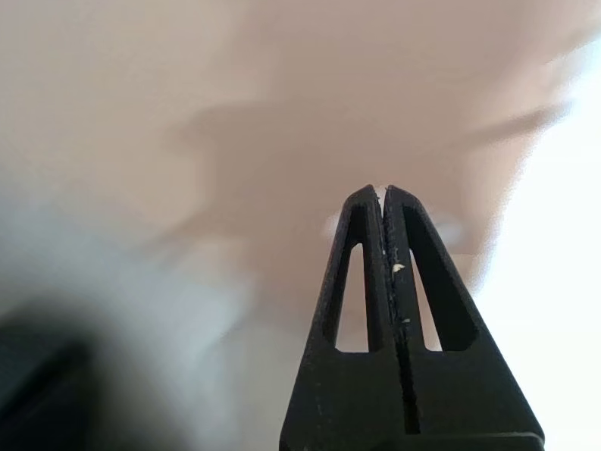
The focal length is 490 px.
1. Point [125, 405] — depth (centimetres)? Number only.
50
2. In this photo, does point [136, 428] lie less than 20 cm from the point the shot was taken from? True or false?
false
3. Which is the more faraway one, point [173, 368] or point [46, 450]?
point [173, 368]
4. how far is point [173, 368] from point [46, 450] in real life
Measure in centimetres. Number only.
12
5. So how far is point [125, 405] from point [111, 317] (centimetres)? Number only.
9
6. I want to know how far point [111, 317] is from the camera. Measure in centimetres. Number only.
48
